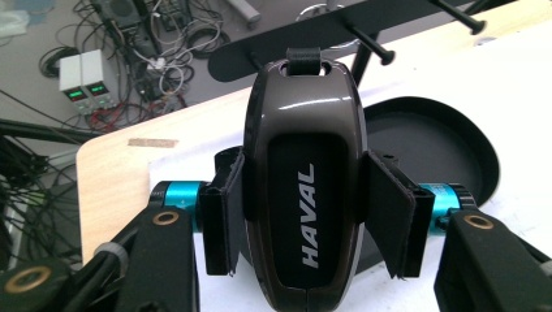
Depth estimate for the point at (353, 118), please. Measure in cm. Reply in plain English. Estimated at 8.0cm.
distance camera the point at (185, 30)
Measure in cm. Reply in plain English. Depth: 152.0cm.
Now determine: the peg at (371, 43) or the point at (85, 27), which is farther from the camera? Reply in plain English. The point at (85, 27) is further away.
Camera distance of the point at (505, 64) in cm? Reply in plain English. Close to 41.6cm.
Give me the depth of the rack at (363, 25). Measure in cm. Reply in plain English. The camera is 17.8cm from the rack at (363, 25).
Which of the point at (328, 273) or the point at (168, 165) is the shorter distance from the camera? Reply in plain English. The point at (328, 273) is closest.
